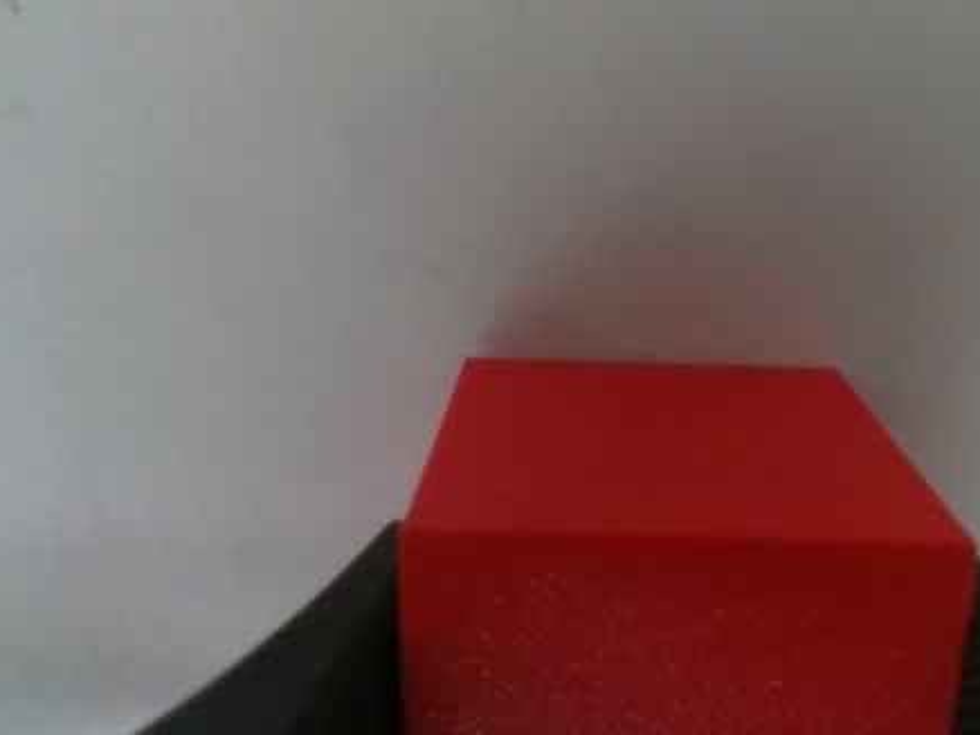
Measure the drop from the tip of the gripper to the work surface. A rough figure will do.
0.02 metres
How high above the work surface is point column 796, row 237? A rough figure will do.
0.00 metres
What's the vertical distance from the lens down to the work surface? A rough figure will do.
0.13 metres
